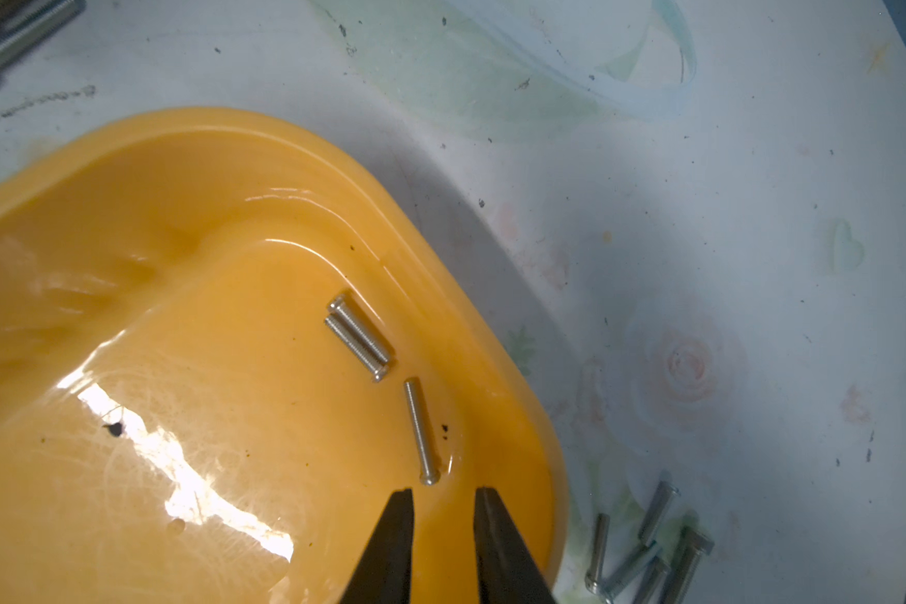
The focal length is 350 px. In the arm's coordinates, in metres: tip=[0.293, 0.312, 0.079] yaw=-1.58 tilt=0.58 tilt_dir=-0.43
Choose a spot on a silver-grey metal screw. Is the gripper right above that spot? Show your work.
Silver-grey metal screw: pixel (335, 325)
Going straight down, the gripper lands at: (400, 434)
Offset right in the picture ≈ -0.028 m
Offset up in the picture ≈ 0.046 m
Picture right, in the arm's axes = (cos(yaw), sin(yaw)) = (cos(-1.58), sin(-1.58)) = (-0.009, -1.000)
Picture up, in the arm's axes = (-sin(yaw), cos(yaw)) = (1.000, -0.009)
Move = offset right · picture right + offset up · picture up = -0.028 · (-0.009, -1.000) + 0.046 · (1.000, -0.009) = (0.046, 0.028) m
Target = tip + move = (0.293, 0.312) + (0.046, 0.028) = (0.339, 0.340) m
Distance to move = √(0.046² + 0.028²) = 0.054 m
Lined up (within 0.02 m)? 0.054 ≥ 0.02, so no
